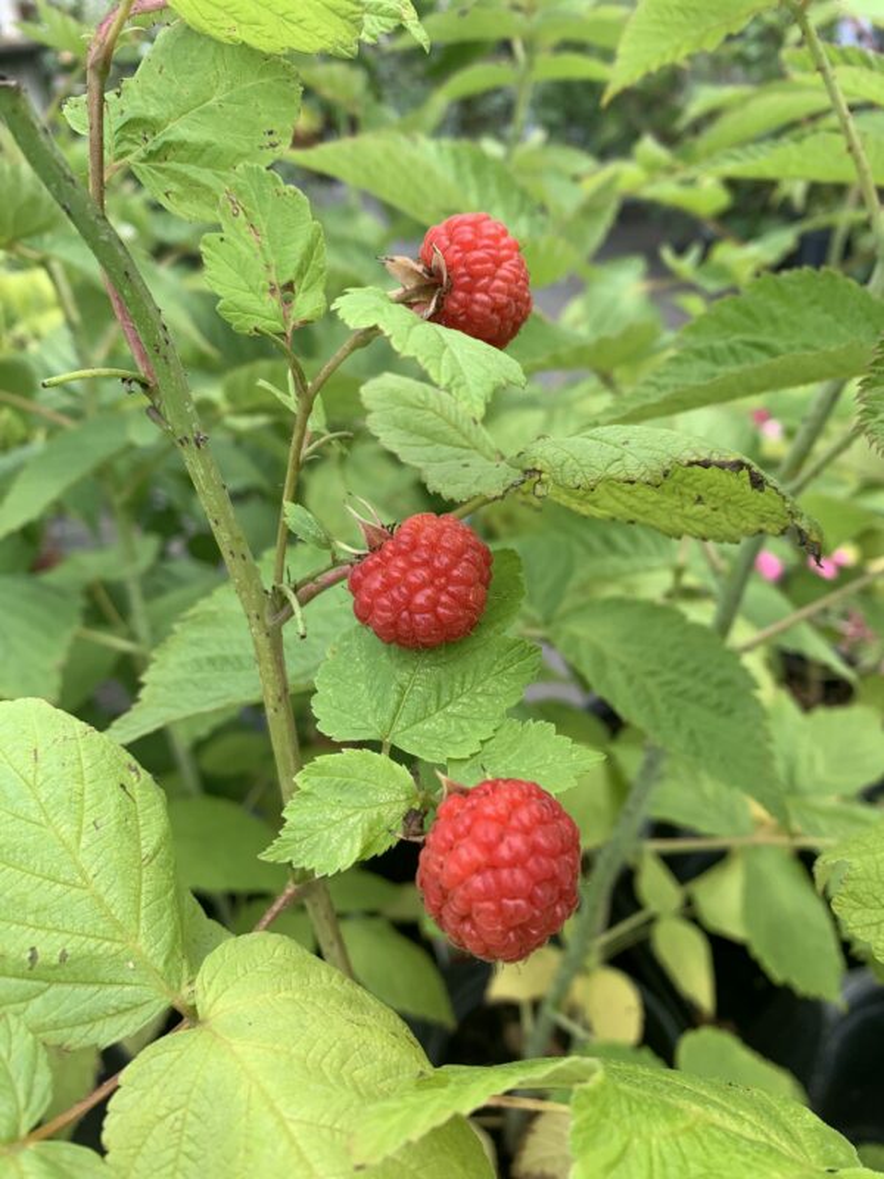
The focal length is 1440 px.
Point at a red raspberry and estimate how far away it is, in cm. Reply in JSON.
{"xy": [501, 868], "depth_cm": 16.5}
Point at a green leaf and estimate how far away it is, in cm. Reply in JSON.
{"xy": [665, 485], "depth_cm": 17.5}
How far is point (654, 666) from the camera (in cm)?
26.0
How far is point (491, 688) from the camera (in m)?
0.185
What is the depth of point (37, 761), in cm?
17.6
